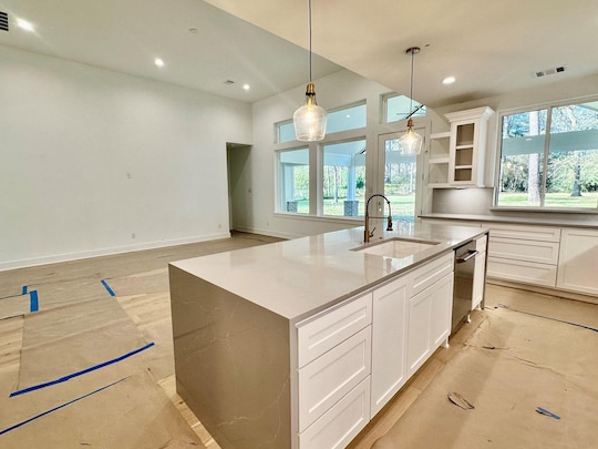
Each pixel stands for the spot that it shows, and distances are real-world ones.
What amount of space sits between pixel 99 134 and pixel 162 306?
13.5 feet

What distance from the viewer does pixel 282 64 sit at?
523 centimetres

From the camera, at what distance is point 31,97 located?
4.50 metres

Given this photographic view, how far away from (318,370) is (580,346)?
2.66 meters

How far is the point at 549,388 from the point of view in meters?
1.96

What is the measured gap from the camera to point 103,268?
4519mm

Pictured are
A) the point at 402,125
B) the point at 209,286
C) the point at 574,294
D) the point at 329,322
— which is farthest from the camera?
the point at 402,125

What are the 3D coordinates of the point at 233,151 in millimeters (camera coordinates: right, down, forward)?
(-2053, -2240, 8541)

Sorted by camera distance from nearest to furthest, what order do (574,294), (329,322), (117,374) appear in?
(329,322), (117,374), (574,294)

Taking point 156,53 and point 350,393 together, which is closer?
point 350,393

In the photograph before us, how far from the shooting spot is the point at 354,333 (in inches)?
50.0

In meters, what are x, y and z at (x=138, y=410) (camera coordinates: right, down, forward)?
(-0.97, 1.12, 1.67)

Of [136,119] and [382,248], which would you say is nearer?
[382,248]

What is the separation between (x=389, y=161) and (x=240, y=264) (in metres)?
4.44

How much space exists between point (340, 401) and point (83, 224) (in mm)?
5848

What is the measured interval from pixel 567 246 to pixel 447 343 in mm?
2085

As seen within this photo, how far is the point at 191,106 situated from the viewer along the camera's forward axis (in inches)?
254

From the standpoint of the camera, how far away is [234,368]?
49.5 inches

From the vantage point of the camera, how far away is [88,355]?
86.3 inches

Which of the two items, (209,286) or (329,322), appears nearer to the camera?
(329,322)

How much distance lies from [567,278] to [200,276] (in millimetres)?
4046

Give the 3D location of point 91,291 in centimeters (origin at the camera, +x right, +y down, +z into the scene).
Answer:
(-270, 86, 353)

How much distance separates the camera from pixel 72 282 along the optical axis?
152 inches
